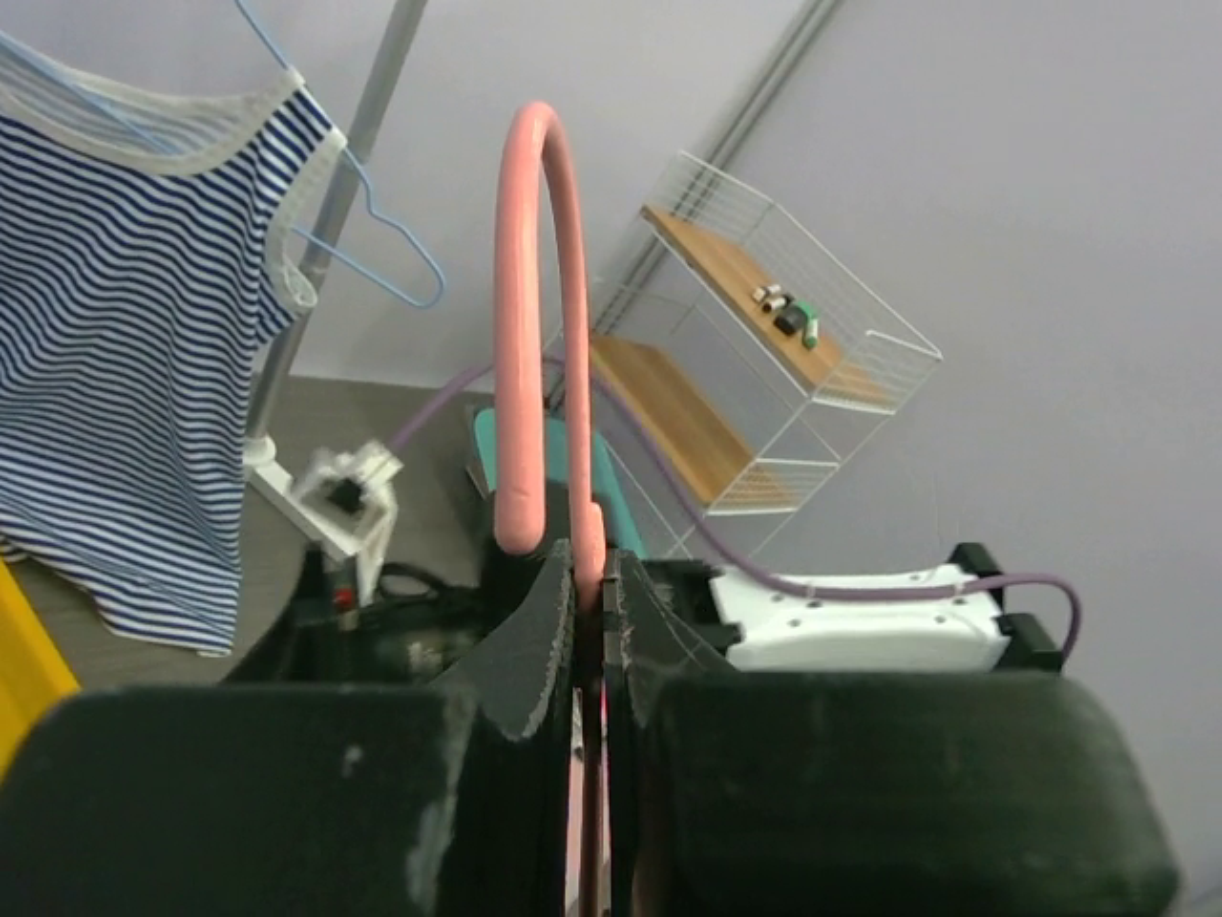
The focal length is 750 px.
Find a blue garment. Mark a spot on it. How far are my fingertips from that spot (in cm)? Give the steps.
Where the fingertips would meet: pixel (595, 554), depth ~ 14.9 cm
Blue garment: pixel (149, 277), depth ~ 52.5 cm
Forward = object depth - fingertip depth = 52.5 - 14.9 = 37.6 cm
Right of the fingertips ~ -32.4 cm
Down from the fingertips ~ -14.9 cm
Straight-line distance = sqrt(forward**2 + right**2 + down**2) = sqrt(37.6**2 + (-32.4)**2 + (-14.9)**2) = 51.8 cm
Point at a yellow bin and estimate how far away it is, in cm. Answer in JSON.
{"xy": [35, 677], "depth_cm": 49.5}
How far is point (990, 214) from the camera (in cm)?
84.1
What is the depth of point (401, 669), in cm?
36.1
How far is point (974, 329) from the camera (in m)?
0.854
